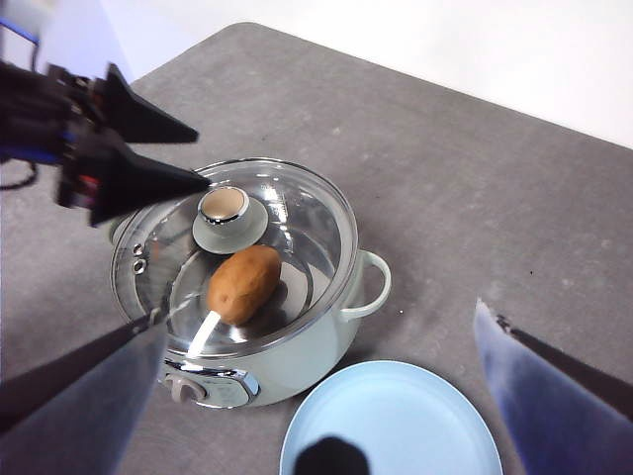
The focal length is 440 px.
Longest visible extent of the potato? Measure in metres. Somewhere around 0.087 metres.
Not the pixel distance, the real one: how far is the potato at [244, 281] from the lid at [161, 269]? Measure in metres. I get 0.100 metres.
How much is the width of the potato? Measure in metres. I'd say 0.059 metres.
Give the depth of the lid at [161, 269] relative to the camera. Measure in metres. That's 0.483 metres.
